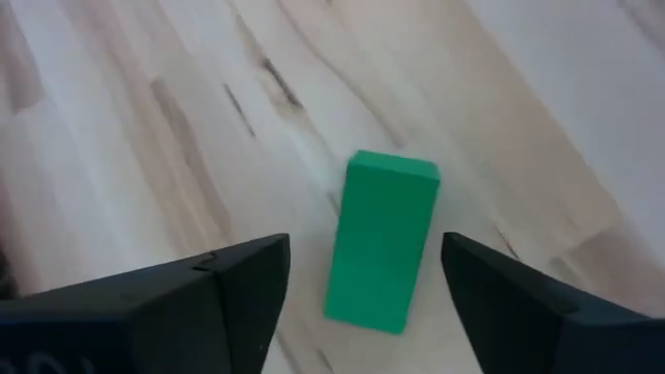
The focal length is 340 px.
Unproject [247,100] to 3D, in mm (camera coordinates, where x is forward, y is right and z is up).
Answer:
(143, -37, 38)

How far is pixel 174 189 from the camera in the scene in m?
0.14

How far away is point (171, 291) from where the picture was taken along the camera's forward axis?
5.0 centimetres

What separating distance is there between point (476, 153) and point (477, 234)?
0.03 meters

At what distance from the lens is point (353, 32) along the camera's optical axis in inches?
5.48

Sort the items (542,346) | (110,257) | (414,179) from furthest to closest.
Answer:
(110,257) > (414,179) > (542,346)

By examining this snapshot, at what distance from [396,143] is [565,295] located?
0.261 feet

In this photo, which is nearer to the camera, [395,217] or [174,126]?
[395,217]

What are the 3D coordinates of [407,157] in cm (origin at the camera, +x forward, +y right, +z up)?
(13.0, 2.8, 1.3)

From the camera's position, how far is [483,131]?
0.13m

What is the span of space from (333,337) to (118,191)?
0.11 meters

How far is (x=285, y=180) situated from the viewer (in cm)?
13.6

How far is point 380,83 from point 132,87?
0.11 meters

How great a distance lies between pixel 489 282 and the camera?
0.08m

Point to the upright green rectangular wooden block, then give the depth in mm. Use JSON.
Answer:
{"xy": [380, 241], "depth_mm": 113}

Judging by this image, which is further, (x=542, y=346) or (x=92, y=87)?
(x=92, y=87)

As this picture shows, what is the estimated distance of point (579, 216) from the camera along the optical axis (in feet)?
0.39

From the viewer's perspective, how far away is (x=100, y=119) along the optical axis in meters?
0.15
